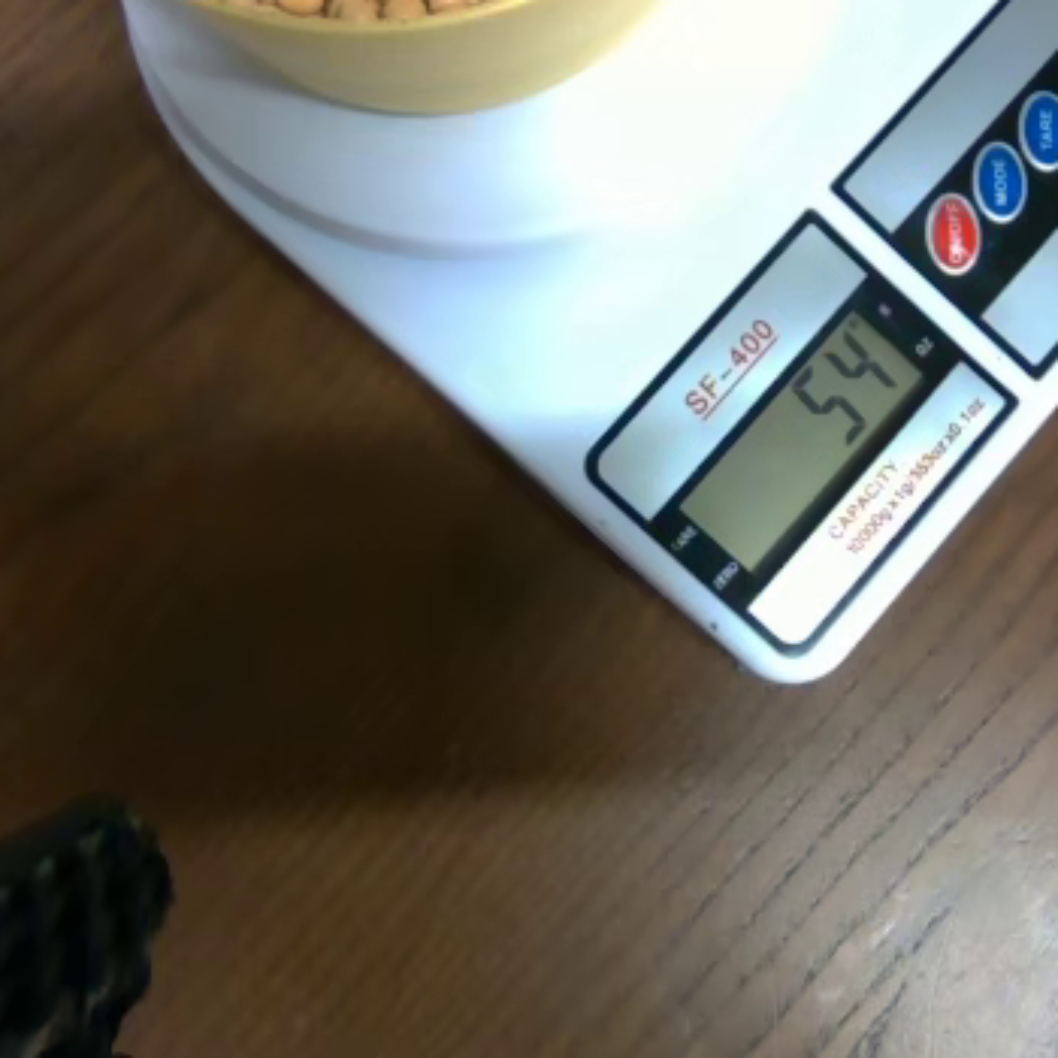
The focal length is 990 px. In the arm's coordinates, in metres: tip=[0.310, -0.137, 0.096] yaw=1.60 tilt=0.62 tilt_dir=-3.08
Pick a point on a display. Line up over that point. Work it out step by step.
Display: at (850, 382)
Spot straight below the gripper: (631, 769)
Error right in the picture ≈ 0.041 m
Error up in the picture ≈ 0.074 m
Picture right, in the arm's axes = (cos(yaw), sin(yaw)) = (cos(1.60), sin(1.60)) = (-0.029, 1.000)
Picture up, in the arm's axes = (-sin(yaw), cos(yaw)) = (-1.000, -0.029)
Move = error right × picture right + error up × picture up = 0.041 × (-0.029, 1.000) + 0.074 × (-1.000, -0.029) = (-0.075, 0.039) m
Goal = tip + move = (0.310, -0.137) + (-0.075, 0.039) = (0.235, -0.098) m
Length of the move = √((-0.075)² + 0.039²) = 0.085 m
Lined up to begin with (within 0.02 m)? 0.085 ≥ 0.02, so no
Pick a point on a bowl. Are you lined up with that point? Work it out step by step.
Bowl: at (454, 61)
Spot straight below the gripper: (631, 769)
Error right in the picture ≈ -0.028 m
Error up in the picture ≈ 0.109 m
Picture right, in the arm's axes = (cos(yaw), sin(yaw)) = (cos(1.60), sin(1.60)) = (-0.029, 1.000)
Picture up, in the arm's axes = (-sin(yaw), cos(yaw)) = (-1.000, -0.029)
Move = error right × picture right + error up × picture up = -0.028 × (-0.029, 1.000) + 0.109 × (-1.000, -0.029) = (-0.108, -0.031) m
Goal = tip + move = (0.310, -0.137) + (-0.108, -0.031) = (0.202, -0.168) m
Length of the move = √((-0.108)² + (-0.031)²) = 0.112 m
Lined up (within 0.02 m)? 0.112 ≥ 0.02, so no
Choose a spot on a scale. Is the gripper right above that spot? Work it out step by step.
Scale: at (757, 270)
Spot straight below the gripper: (631, 769)
Error right in the picture ≈ 0.023 m
Error up in the picture ≈ 0.094 m
Picture right, in the arm's axes = (cos(yaw), sin(yaw)) = (cos(1.60), sin(1.60)) = (-0.029, 1.000)
Picture up, in the arm's axes = (-sin(yaw), cos(yaw)) = (-1.000, -0.029)
Move = error right × picture right + error up × picture up = 0.023 × (-0.029, 1.000) + 0.094 × (-1.000, -0.029) = (-0.095, 0.020) m
Goal = tip + move = (0.310, -0.137) + (-0.095, 0.020) = (0.215, -0.117) m
Length of the move = √((-0.095)² + 0.020²) = 0.097 m
Lined up (within 0.02 m)? 0.097 ≥ 0.02, so no
